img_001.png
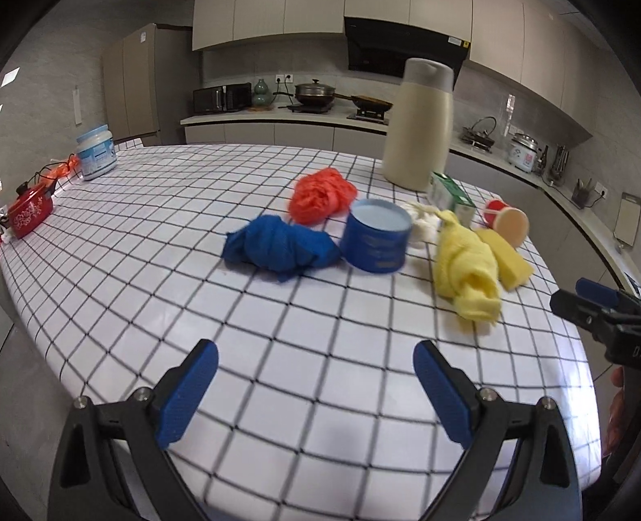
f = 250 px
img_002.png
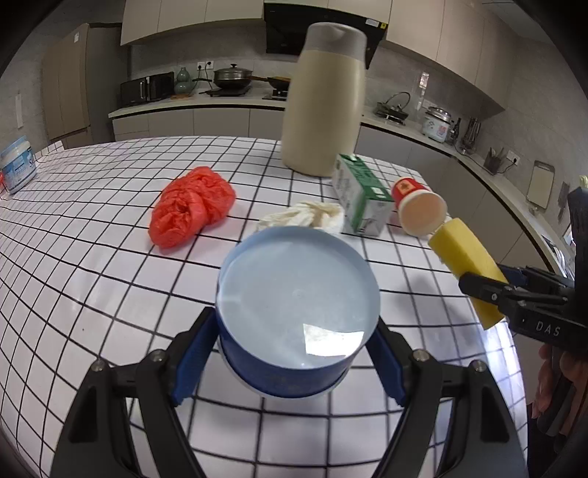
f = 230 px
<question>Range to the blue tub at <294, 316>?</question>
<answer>0.082 metres</answer>
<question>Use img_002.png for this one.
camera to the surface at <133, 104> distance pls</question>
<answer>1.281 metres</answer>
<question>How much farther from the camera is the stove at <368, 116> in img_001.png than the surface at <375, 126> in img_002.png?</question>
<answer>0.264 metres</answer>
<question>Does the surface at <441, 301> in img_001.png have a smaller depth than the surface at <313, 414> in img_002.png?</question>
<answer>No</answer>
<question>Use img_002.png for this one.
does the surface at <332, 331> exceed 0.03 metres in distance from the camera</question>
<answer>Yes</answer>
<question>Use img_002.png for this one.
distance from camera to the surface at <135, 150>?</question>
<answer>0.394 metres</answer>
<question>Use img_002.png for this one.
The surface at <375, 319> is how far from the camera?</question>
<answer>0.083 metres</answer>
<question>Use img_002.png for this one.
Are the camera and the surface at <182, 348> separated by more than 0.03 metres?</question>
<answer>Yes</answer>
